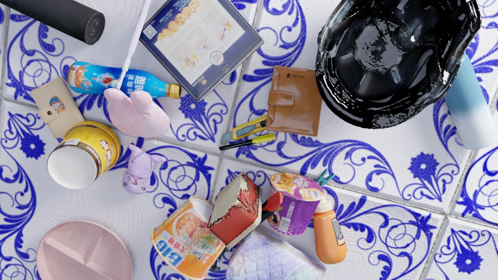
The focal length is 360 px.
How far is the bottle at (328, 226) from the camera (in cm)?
76.2
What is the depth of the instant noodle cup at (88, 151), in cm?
72.5
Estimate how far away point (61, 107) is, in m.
0.753
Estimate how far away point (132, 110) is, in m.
0.674
